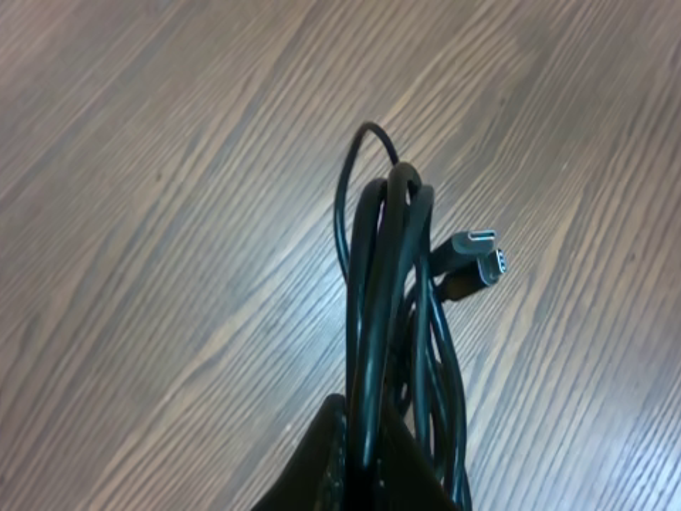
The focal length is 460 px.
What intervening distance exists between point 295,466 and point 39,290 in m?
0.37

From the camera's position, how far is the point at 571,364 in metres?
0.32

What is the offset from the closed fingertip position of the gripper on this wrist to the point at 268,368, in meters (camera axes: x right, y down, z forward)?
(-0.055, 0.046, 0.236)

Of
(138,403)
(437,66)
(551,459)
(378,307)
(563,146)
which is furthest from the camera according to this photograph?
(437,66)

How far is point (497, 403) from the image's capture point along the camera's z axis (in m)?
0.31

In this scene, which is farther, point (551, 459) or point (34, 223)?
point (34, 223)

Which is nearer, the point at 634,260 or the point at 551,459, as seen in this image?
the point at 551,459

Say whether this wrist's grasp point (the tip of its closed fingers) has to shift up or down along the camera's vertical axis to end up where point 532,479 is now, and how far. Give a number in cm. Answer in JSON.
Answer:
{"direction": "down", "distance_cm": 11.5}

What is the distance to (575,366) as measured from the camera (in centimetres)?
31.5

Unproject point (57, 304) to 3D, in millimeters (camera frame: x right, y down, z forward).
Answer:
(-212, 37, 356)

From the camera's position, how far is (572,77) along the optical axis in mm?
376

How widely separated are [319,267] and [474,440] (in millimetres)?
163

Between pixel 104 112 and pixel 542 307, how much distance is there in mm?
388

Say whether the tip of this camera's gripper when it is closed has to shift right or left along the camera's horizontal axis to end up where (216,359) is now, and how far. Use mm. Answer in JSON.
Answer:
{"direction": "left", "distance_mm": 93}

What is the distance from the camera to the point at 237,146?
1.249ft

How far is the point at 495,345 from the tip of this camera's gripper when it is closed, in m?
0.25

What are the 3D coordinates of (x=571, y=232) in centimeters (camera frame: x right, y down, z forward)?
(17.6, -1.8, 34.1)

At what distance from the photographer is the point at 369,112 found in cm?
38.1

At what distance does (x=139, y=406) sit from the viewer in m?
0.33

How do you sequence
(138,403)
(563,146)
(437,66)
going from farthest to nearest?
(437,66) > (563,146) > (138,403)

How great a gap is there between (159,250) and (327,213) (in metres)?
0.13

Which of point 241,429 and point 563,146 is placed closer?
point 241,429

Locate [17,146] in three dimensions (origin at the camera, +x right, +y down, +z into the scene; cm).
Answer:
(-26.8, -9.1, 39.6)

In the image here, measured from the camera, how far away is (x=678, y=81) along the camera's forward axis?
36.8cm

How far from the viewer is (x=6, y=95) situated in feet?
1.35

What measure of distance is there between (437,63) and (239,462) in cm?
34.8

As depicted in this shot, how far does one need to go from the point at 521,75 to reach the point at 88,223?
37.3cm
